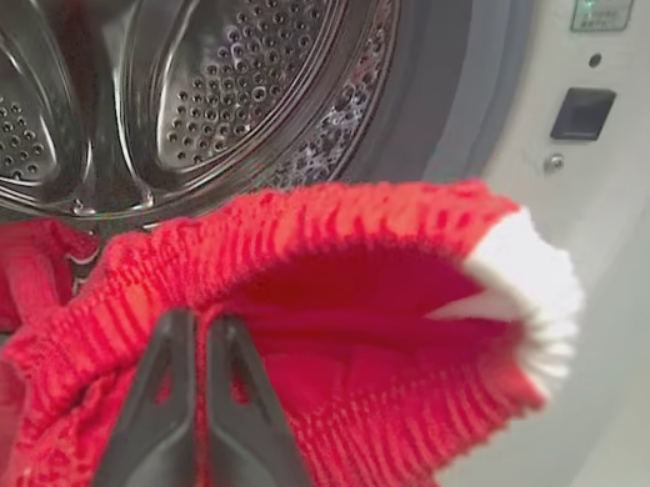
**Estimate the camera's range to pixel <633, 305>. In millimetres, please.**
298 mm.

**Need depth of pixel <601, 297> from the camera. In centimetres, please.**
28.8 cm.

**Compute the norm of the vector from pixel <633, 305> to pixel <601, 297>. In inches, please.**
0.8 in.

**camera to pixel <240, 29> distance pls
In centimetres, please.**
46.5 cm.

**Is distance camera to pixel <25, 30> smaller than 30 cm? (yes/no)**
No.

